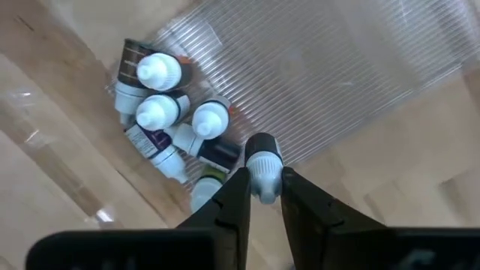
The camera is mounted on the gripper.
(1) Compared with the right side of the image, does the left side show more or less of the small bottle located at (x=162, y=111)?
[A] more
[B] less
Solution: A
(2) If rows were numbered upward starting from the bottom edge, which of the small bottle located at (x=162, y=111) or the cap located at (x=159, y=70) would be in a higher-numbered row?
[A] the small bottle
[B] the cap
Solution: B
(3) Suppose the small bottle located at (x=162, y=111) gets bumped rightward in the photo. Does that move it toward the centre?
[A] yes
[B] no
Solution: A
